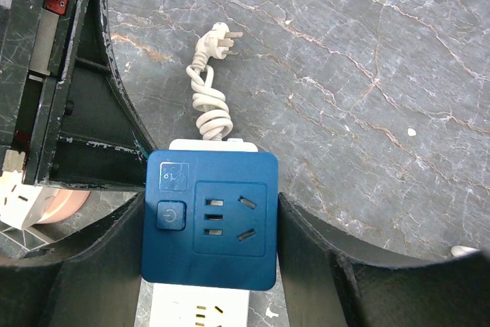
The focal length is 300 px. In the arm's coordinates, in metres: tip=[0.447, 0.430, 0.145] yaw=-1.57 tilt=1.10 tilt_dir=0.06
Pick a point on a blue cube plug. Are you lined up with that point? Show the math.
Blue cube plug: pixel (209, 238)
Spot straight below the gripper: (211, 197)
Offset right in the picture ≈ 0.001 m
Offset up in the picture ≈ -0.019 m
Picture right, in the arm's axes = (cos(yaw), sin(yaw)) = (cos(-1.57), sin(-1.57)) = (0.001, -1.000)
Picture up, in the arm's axes = (-sin(yaw), cos(yaw)) = (1.000, 0.001)
Move = offset right · picture right + offset up · picture up = 0.001 · (0.001, -1.000) + (-0.019) · (1.000, 0.001) = (-0.019, -0.001) m
Goal = tip + move = (0.447, 0.430) + (-0.019, -0.001) = (0.428, 0.429) m
Length of the move = √((-0.019)² + (-0.001)²) = 0.019 m
Lined up (within 0.02 m)? 0.019 < 0.02, so yes
